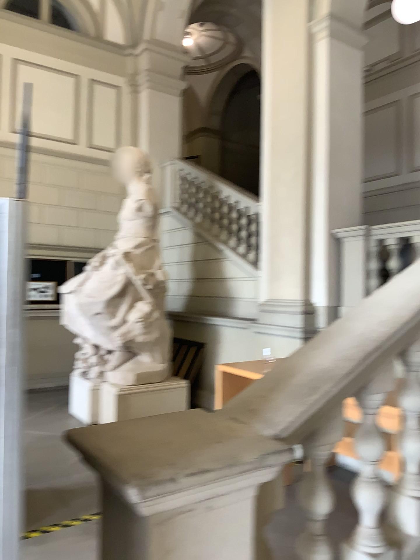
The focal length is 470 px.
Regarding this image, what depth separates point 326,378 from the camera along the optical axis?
4.65ft

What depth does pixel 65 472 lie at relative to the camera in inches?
157

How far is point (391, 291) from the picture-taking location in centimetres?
184

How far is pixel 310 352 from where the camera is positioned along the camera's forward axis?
1.60 meters

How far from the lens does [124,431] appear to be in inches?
49.1

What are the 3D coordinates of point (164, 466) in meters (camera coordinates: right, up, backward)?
(-0.10, -0.42, -1.01)

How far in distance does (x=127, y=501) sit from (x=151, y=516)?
3.4 inches

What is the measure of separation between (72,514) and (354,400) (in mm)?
2729

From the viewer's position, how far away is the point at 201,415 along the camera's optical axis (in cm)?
139

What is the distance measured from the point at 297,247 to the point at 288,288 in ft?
1.49

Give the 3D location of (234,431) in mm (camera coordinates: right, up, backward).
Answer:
(67, -422, -1255)

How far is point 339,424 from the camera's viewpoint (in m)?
1.47

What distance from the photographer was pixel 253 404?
1.41m

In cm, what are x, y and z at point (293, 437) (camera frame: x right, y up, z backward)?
(24, -48, -136)

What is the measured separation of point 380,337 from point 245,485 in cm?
69

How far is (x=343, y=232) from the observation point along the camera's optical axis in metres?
4.82
